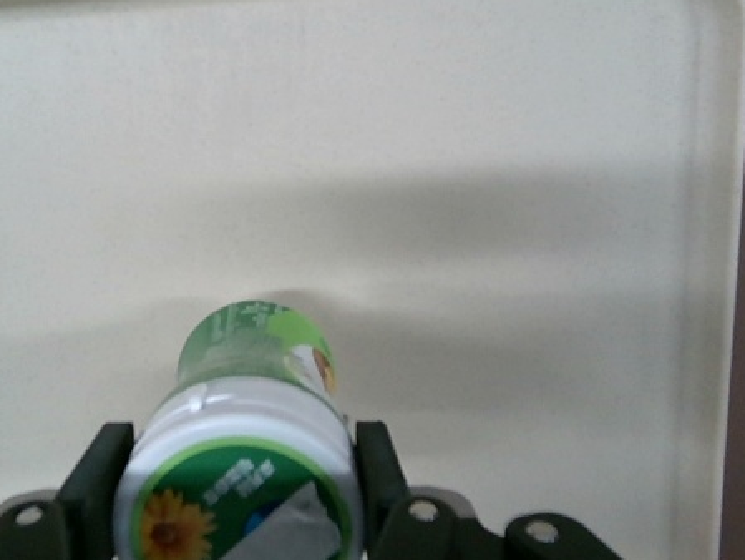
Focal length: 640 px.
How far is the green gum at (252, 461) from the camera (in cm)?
13.1
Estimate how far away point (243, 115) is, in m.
0.231
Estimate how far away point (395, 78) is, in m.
0.227
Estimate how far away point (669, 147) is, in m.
0.228
